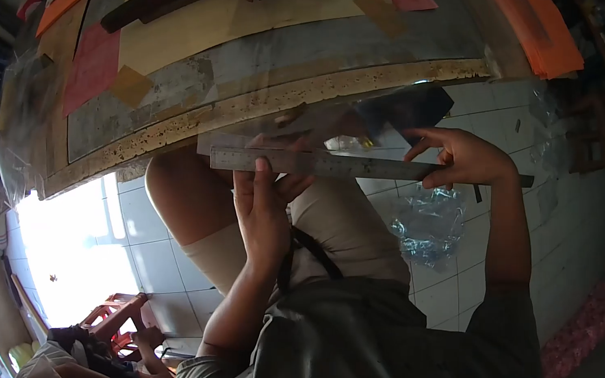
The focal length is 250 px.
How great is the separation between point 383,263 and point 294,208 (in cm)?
23.8

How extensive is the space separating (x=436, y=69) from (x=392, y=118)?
0.893m

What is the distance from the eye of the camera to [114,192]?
1.144 meters

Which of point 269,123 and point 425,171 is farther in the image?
point 425,171

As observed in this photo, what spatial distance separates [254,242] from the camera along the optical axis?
0.924ft

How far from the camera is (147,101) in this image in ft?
0.923

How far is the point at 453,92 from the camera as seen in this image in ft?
3.860

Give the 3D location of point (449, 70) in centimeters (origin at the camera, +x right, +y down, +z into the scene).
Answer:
(22.4, -17.6, 30.0)

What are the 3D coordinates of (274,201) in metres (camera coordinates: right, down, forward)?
(-0.034, 0.015, 0.304)

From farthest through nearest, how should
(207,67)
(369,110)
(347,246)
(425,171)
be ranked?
(369,110) → (347,246) → (425,171) → (207,67)

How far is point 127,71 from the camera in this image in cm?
27.9

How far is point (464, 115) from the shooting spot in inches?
47.43

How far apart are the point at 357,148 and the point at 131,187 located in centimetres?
123.6

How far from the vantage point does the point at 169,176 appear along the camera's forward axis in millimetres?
411

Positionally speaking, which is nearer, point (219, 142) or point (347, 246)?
point (219, 142)

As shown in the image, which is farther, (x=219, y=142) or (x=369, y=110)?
(x=369, y=110)

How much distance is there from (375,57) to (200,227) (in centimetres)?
40.3

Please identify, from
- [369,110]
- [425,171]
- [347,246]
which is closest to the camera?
[425,171]

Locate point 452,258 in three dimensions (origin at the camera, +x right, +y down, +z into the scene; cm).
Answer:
(85.0, 40.8, 120.1)

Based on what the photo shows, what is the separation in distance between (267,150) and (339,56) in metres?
0.153

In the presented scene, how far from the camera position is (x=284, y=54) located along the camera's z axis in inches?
11.42

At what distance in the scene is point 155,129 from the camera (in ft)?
0.942

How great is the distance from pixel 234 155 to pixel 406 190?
3.551 ft
